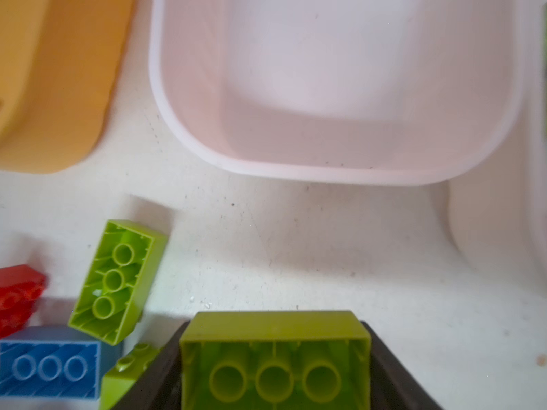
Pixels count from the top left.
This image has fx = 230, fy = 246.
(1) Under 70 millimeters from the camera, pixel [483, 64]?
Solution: No
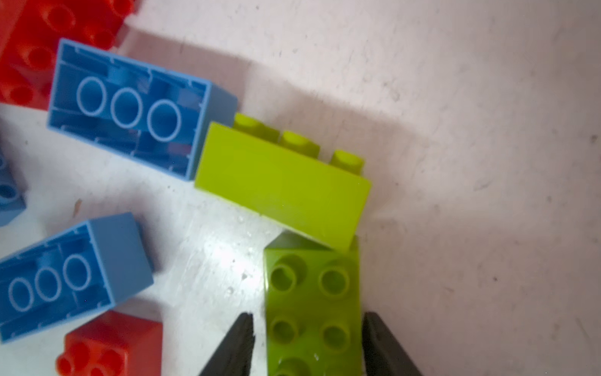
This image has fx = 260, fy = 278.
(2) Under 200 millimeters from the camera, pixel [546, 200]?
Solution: Yes
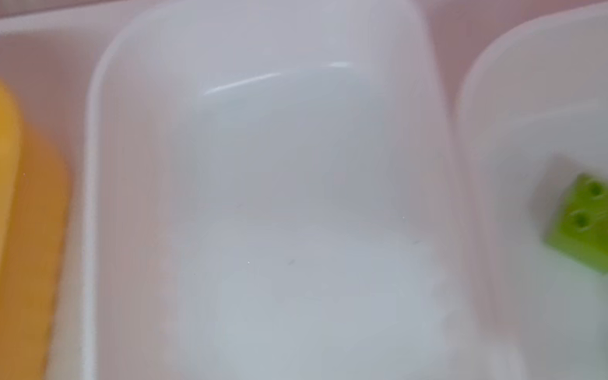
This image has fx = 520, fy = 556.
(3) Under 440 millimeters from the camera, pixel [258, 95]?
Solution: Yes
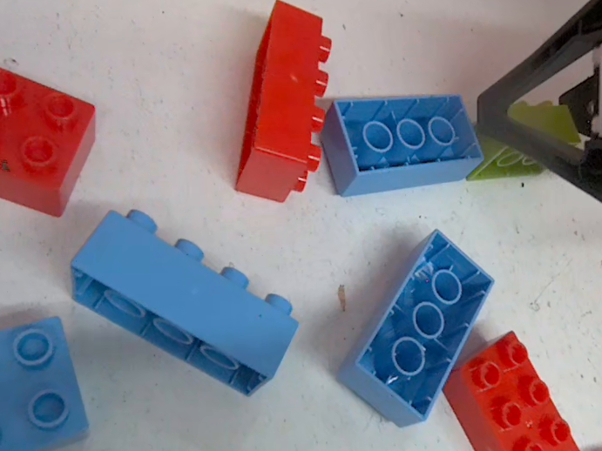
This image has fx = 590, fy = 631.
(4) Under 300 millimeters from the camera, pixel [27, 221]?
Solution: Yes
